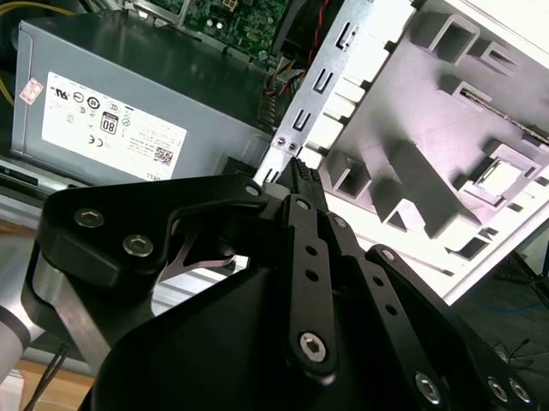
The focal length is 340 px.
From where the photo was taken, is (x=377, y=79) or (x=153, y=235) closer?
(x=153, y=235)

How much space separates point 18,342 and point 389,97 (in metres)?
0.49

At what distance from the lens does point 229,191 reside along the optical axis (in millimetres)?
111

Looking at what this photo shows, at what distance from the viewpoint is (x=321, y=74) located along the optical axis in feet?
0.53

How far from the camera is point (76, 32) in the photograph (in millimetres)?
187

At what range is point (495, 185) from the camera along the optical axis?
366 millimetres

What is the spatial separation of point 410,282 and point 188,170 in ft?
0.48

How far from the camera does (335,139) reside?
363 millimetres

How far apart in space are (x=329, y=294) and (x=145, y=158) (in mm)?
162

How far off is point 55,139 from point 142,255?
0.557 ft

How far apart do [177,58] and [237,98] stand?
0.183 ft

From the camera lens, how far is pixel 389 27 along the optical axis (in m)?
0.30

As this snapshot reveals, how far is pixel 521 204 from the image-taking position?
402 millimetres

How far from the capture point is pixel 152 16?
0.936 feet

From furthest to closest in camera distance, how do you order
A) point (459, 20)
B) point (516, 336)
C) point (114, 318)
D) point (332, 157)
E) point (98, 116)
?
point (516, 336), point (332, 157), point (459, 20), point (98, 116), point (114, 318)

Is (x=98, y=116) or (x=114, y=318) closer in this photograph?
(x=114, y=318)

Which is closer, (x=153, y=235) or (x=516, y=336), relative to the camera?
(x=153, y=235)

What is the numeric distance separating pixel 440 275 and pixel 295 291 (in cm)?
45.9

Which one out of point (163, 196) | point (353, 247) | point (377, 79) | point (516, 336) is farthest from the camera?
point (516, 336)

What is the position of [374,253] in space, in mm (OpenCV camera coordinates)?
(36, 17, 120)

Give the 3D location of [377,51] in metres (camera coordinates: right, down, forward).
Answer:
(0.097, -0.142, 0.315)

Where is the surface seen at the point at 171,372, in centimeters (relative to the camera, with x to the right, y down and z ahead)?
(-1.7, 2.8, 5.5)

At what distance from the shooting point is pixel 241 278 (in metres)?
0.08
